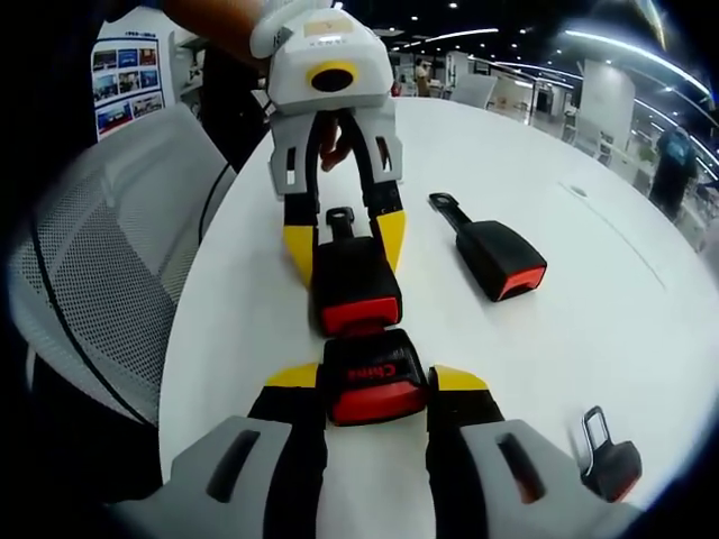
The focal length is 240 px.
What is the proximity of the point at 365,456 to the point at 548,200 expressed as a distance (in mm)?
399

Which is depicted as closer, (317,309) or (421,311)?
(317,309)

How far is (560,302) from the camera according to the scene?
15.5cm

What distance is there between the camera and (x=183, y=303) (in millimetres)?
172

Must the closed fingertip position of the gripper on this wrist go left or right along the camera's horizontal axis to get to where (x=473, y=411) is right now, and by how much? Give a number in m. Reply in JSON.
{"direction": "right", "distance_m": 0.034}

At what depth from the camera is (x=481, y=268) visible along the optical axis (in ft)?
0.535

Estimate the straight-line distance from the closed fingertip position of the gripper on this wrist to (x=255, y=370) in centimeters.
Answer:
7.8

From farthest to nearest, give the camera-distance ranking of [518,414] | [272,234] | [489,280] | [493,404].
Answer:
[272,234] → [489,280] → [518,414] → [493,404]

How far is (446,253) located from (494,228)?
4.9 cm

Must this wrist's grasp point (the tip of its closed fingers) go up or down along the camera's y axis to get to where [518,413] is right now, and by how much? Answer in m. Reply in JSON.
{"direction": "down", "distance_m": 0.029}

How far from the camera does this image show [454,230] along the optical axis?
0.228m

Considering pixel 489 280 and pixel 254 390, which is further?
pixel 489 280

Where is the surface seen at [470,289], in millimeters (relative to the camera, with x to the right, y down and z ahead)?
(81, 20, 174)

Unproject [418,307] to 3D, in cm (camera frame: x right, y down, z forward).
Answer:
(3.7, 3.1, 16.6)

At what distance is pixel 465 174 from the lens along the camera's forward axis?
1.086 feet

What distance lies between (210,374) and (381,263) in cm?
14.6

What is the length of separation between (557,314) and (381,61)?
22.4cm

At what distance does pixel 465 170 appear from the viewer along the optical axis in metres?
0.345

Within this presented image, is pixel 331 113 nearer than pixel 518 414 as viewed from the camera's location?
No

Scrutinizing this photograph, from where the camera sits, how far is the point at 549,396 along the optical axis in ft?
0.336

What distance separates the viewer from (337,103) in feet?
0.420

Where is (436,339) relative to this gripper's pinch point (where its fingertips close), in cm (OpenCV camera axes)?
(4.2, -1.2, 2.1)

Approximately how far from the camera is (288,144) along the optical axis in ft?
0.462

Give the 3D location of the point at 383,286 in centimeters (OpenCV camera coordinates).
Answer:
(1.0, 1.3, 14.1)

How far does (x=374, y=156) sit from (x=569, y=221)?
0.978 feet

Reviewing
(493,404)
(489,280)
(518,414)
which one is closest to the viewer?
(493,404)

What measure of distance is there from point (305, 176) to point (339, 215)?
9.3 cm
